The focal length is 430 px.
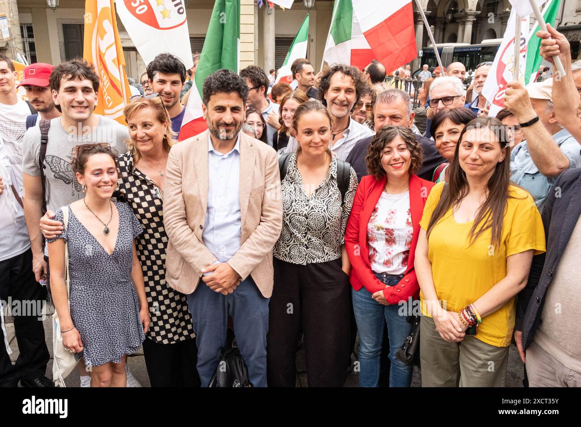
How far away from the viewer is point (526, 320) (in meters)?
2.23

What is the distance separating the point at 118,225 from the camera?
2.55 metres

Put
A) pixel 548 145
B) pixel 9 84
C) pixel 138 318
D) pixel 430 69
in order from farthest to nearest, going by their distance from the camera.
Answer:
pixel 430 69, pixel 9 84, pixel 138 318, pixel 548 145

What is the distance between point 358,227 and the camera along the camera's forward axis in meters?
2.75

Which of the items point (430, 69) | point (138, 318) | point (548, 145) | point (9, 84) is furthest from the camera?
point (430, 69)

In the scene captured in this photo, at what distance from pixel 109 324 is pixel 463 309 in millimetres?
2031

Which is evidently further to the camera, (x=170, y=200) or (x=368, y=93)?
(x=368, y=93)

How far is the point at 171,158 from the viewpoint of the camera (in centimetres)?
257

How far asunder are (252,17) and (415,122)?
1075 centimetres

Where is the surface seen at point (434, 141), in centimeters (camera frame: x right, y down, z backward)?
(106, -53, -317)

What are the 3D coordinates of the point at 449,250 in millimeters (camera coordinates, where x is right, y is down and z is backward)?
(848, 197, -2289)

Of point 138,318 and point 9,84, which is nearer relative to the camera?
point 138,318

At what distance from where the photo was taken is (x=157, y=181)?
106 inches

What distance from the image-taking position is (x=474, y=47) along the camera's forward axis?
2033 cm

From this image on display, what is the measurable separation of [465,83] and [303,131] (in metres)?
14.3

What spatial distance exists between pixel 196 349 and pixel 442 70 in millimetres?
4201

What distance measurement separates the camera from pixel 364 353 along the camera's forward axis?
2846 mm

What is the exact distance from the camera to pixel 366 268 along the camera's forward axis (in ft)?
8.80

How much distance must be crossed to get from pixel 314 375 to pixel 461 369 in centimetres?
95

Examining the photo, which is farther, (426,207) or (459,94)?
(459,94)

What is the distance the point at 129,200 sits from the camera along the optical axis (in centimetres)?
266

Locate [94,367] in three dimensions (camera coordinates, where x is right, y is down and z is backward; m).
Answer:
(-1.19, 0.94, -2.61)

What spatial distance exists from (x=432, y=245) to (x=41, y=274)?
2.60m
